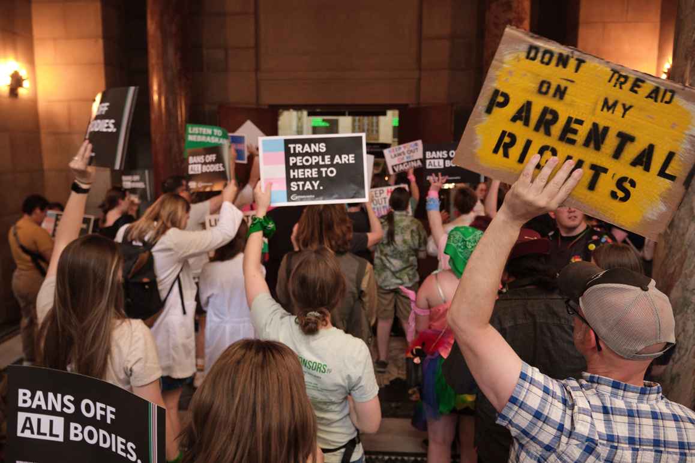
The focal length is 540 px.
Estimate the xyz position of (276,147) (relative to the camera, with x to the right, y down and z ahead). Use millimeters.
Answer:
(-437, -523, 3357)

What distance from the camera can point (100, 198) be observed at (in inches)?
336

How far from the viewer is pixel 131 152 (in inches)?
355

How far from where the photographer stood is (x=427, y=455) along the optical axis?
380cm

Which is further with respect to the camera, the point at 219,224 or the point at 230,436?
the point at 219,224

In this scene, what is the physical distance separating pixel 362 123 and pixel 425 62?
18.6 ft

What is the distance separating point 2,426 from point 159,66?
7.05m

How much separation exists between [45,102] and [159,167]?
7.69 feet

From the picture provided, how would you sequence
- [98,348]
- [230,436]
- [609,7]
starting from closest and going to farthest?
[230,436] → [98,348] → [609,7]

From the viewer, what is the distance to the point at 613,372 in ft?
4.39

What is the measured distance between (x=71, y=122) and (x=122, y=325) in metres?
7.47

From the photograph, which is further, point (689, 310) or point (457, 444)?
point (457, 444)

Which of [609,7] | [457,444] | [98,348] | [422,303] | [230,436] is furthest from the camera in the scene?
[609,7]

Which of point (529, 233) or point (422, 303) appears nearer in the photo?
point (529, 233)

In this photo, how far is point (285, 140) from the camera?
3373 millimetres

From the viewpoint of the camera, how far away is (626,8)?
25.2 ft

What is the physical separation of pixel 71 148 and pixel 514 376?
28.6 feet

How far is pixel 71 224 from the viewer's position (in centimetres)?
261

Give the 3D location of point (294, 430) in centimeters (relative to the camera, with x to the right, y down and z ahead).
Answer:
(-13, 47, 127)

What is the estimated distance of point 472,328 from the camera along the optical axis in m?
1.33

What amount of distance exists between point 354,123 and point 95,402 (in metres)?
12.5

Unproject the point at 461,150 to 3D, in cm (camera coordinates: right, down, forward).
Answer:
(31, -22, 148)

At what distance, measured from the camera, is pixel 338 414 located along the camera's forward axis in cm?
220
